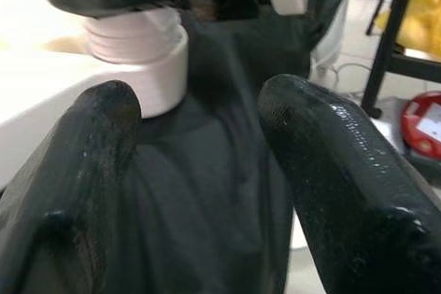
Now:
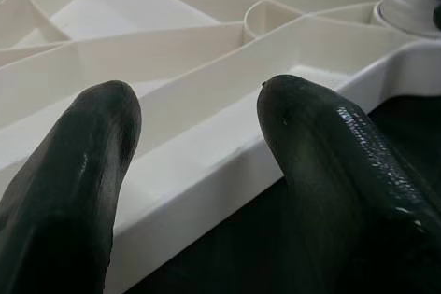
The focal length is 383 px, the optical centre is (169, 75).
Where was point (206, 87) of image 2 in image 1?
out of view
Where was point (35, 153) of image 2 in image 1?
on the gripper
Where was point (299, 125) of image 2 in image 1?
on the gripper
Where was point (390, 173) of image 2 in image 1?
on the gripper
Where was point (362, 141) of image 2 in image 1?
on the gripper
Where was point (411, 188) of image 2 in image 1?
on the gripper
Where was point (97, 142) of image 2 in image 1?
on the gripper
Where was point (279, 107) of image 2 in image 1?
on the gripper
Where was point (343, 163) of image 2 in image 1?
on the gripper
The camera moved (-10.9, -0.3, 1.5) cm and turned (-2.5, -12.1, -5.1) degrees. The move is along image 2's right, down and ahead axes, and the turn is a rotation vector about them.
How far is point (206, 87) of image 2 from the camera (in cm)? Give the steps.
Match in image 1: out of view, so can't triangulate
Depth ≈ 16.5 cm
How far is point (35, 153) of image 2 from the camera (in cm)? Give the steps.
Match in image 1: it moves with the camera, so can't triangulate
Depth ≈ 6.7 cm
